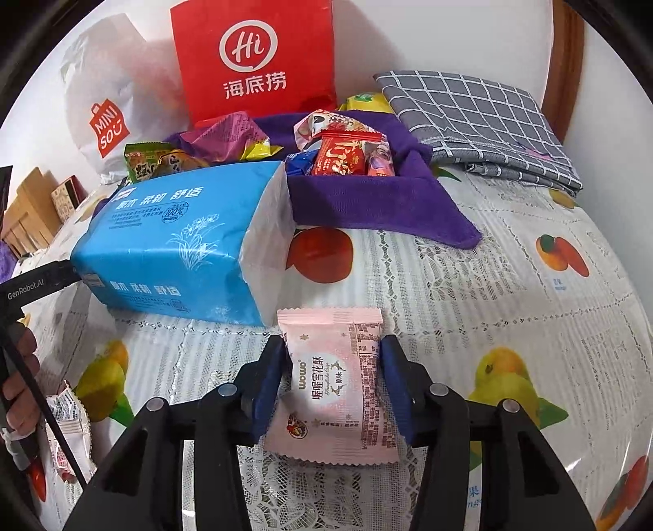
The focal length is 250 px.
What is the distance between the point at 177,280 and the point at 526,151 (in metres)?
0.43

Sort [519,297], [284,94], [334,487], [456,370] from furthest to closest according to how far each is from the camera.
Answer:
[284,94] → [519,297] → [456,370] → [334,487]

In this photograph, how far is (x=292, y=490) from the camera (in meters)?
0.08

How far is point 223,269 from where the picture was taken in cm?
9.8

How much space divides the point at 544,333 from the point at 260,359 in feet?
0.56

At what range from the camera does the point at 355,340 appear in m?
0.11

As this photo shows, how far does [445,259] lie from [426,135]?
168mm

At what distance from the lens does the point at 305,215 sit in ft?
0.60

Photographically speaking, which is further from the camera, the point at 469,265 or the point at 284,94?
the point at 284,94

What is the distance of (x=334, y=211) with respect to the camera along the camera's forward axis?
178 mm

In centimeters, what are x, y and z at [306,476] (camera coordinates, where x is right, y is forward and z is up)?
(-1.1, 8.3, -8.6)

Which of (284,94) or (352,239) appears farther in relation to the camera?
(284,94)

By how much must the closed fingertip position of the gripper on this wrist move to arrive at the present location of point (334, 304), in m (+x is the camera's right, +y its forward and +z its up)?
(0.000, 0.014, 0.021)

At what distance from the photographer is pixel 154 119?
0.27 meters

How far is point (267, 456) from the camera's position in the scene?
0.09m

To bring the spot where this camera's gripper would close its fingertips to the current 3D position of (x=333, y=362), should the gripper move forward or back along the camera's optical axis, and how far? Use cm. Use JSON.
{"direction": "back", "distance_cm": 2.4}

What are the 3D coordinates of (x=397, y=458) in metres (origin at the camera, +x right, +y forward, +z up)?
(0.028, 0.085, -0.078)

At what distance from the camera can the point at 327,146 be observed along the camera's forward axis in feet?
0.63

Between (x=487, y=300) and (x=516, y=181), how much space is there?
22.9 centimetres

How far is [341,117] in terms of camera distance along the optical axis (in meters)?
0.20

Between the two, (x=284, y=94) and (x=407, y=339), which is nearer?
(x=407, y=339)

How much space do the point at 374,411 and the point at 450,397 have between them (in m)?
0.04

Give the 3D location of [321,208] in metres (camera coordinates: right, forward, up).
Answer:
(-0.007, 0.178, 0.050)

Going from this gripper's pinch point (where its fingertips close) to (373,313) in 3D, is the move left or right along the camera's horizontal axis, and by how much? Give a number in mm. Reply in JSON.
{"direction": "right", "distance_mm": 19}

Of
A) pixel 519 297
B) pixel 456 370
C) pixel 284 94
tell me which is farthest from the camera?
pixel 284 94

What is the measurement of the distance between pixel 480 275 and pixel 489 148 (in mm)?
198

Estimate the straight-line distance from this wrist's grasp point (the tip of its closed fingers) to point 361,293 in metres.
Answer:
0.04
